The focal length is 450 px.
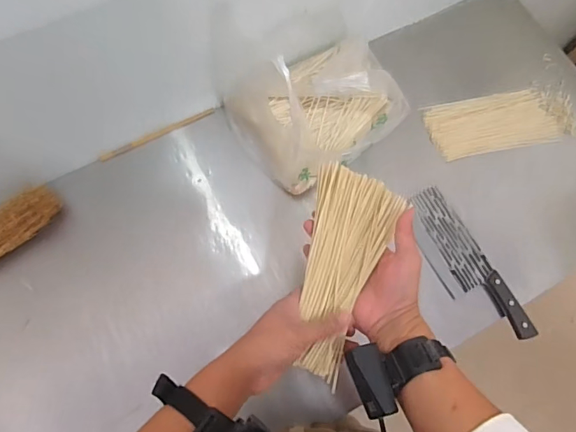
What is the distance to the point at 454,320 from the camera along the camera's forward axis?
786 mm

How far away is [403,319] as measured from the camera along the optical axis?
49.0 centimetres

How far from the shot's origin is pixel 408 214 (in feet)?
1.718

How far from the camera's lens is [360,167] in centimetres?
96.2

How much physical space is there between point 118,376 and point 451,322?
56.3cm

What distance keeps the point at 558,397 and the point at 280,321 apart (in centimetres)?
152.2

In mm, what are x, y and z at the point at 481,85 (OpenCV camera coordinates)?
(490, -330, 1136)

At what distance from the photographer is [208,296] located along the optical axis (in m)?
0.760

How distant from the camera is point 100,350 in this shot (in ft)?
2.394

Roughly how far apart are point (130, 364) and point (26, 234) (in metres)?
0.278

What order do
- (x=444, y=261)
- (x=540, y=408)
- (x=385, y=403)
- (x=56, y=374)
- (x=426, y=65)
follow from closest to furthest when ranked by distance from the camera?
1. (x=385, y=403)
2. (x=56, y=374)
3. (x=444, y=261)
4. (x=426, y=65)
5. (x=540, y=408)

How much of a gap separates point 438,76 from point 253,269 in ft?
2.228

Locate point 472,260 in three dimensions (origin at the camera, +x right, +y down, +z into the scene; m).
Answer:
(0.327, 0.078, 0.795)

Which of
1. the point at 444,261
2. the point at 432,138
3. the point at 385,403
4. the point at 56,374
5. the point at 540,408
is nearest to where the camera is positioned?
the point at 385,403

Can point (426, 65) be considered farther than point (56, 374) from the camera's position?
Yes

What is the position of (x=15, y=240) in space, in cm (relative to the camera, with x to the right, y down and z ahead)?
(-44.9, 4.0, 74.8)

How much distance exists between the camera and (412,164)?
951mm

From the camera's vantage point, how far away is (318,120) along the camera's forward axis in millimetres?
817

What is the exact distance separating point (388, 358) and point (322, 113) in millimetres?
488

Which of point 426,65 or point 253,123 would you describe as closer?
point 253,123

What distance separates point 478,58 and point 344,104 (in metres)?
0.482

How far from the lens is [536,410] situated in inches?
62.20
